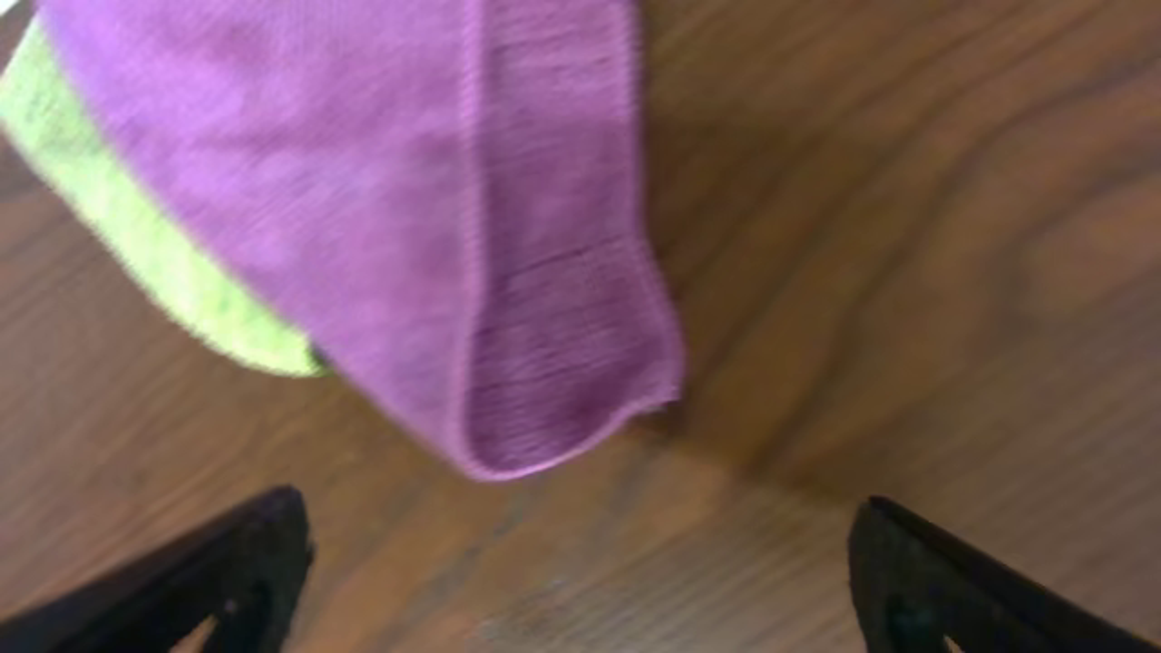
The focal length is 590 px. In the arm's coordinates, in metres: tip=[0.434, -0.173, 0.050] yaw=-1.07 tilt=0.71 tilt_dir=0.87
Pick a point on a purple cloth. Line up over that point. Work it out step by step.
Purple cloth: pixel (381, 144)
Going straight down, the gripper lands at: (644, 511)
Gap right in the picture ≈ -0.058 m
Gap up in the picture ≈ 0.091 m
Picture right, in the arm's axes = (cos(yaw), sin(yaw)) = (cos(-1.07), sin(-1.07)) = (0.480, -0.877)
Picture up, in the arm's axes = (-sin(yaw), cos(yaw)) = (0.877, 0.480)
Move = gap right × picture right + gap up × picture up = -0.058 × (0.480, -0.877) + 0.091 × (0.877, 0.480) = (0.052, 0.095) m
Goal = tip + move = (0.434, -0.173) + (0.052, 0.095) = (0.486, -0.078) m
Distance to move = √(0.052² + 0.095²) = 0.108 m
Already lined up (within 0.02 m)? 0.108 ≥ 0.02, so no
